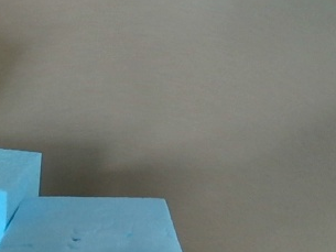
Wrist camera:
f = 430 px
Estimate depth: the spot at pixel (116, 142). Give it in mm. Around 202mm.
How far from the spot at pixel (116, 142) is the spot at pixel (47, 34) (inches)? That's roughly 2.3in.
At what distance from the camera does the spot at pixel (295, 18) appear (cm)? 20.0cm from the camera.
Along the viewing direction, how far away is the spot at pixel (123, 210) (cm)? It's about 16.0cm away.
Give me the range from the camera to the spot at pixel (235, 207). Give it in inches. 8.4in, roughly.
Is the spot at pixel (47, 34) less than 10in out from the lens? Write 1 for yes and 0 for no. 1
